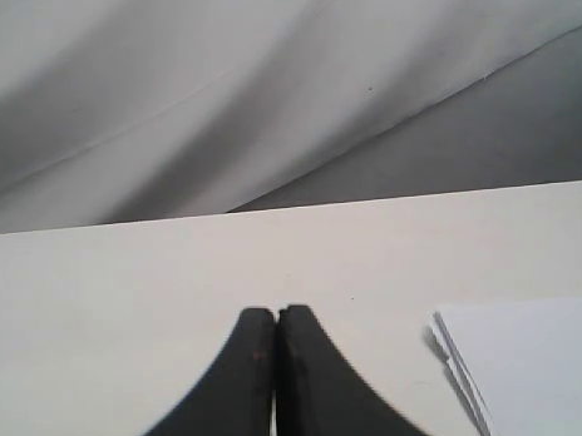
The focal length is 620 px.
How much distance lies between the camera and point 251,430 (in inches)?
2.89

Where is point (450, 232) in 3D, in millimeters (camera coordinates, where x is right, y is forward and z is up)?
(162, 633, -15)

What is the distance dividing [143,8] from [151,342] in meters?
0.529

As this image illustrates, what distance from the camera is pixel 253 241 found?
64.8 cm

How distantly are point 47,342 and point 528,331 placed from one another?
0.382 meters

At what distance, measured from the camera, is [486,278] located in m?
0.546

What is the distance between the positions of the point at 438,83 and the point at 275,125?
262 mm

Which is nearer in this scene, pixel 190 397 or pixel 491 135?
pixel 190 397

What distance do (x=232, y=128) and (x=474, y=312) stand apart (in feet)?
1.810

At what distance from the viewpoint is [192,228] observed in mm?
689

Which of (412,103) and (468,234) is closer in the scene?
(468,234)

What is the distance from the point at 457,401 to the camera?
0.413 meters

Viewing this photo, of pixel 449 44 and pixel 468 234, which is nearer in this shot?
pixel 468 234

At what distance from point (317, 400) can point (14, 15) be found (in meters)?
0.883

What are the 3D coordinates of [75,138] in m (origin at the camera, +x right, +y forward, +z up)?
(-0.320, 0.909, 0.118)

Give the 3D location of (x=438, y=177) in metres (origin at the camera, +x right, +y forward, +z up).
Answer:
(0.249, 1.053, 0.069)

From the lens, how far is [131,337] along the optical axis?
0.506 meters

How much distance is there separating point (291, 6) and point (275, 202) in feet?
1.028

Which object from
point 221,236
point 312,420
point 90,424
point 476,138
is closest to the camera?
point 312,420

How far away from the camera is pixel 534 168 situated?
3.503 feet

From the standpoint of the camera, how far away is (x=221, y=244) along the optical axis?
2.126ft

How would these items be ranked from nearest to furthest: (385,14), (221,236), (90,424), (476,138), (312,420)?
(312,420) → (90,424) → (221,236) → (385,14) → (476,138)

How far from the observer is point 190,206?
1.009 metres
